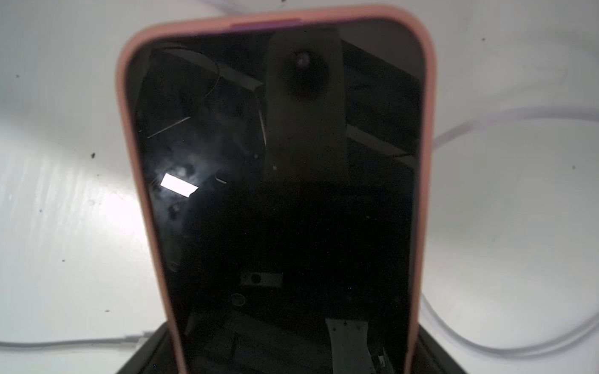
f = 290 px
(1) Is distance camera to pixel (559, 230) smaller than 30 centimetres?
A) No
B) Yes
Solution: B
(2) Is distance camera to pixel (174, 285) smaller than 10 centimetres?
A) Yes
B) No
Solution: A
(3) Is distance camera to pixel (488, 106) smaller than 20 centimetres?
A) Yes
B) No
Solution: A
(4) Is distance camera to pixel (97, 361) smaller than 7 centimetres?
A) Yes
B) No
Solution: B
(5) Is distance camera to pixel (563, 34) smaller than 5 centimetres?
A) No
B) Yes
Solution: A
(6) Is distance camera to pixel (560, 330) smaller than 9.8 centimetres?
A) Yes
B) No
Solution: B
